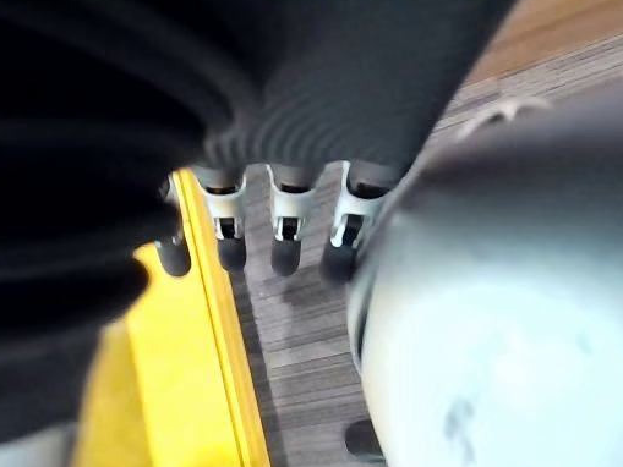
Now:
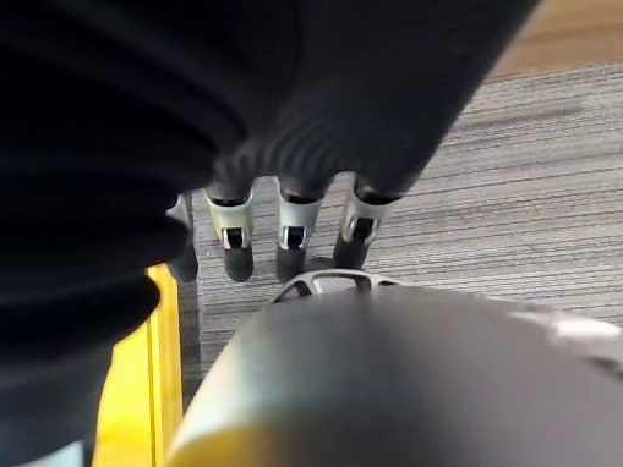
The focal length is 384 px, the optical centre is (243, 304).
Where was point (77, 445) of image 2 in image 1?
on the gripper
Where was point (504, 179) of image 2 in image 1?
hidden
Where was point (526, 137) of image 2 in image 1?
hidden
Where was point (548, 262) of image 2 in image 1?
out of view
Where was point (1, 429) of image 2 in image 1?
on the gripper
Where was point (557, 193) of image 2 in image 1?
hidden
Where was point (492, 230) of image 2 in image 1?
hidden
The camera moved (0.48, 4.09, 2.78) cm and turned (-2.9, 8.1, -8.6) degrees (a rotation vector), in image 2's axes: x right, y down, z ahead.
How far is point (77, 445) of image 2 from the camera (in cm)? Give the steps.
Same point in image 1: it moves with the camera, so can't triangulate
Depth by eye ≈ 7.6 cm
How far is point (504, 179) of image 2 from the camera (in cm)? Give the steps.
Same point in image 1: hidden, so can't triangulate
Depth by eye ≈ 58.9 cm
